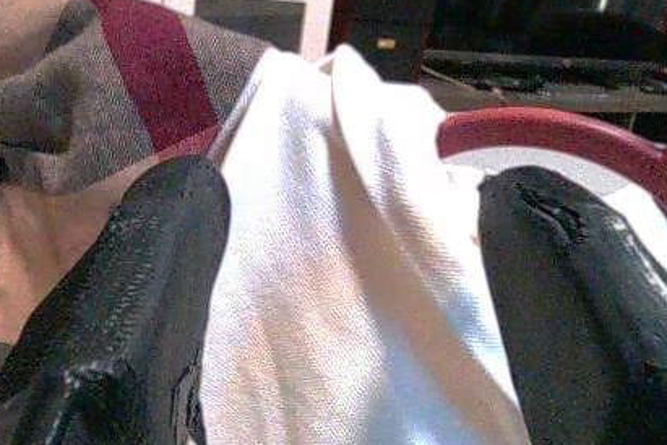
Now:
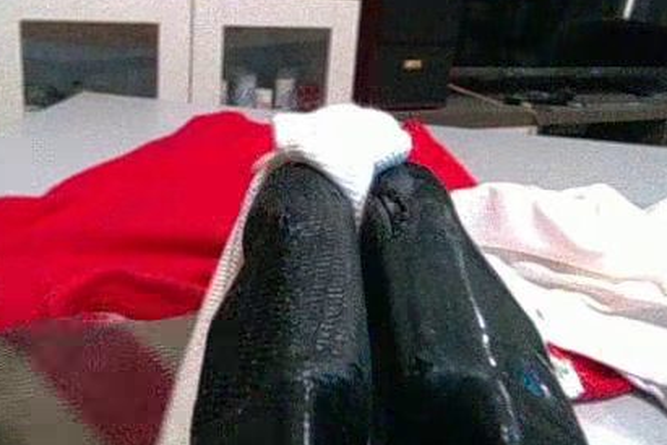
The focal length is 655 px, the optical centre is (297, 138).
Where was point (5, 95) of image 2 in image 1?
out of view
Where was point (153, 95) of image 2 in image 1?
hidden
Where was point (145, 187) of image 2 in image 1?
hidden
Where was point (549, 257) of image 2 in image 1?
hidden
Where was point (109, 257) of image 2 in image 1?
hidden
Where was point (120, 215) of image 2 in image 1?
hidden
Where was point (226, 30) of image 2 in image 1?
out of view
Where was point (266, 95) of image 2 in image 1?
hidden
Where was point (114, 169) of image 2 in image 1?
hidden
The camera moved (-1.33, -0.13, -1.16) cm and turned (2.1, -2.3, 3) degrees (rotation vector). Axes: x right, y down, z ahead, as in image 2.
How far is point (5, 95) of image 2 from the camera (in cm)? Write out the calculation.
In image 1: out of view, so can't triangulate
Estimated depth ~ 114.0 cm
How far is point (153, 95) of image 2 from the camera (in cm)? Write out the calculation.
In image 1: hidden, so can't triangulate
Estimated depth ~ 126.9 cm
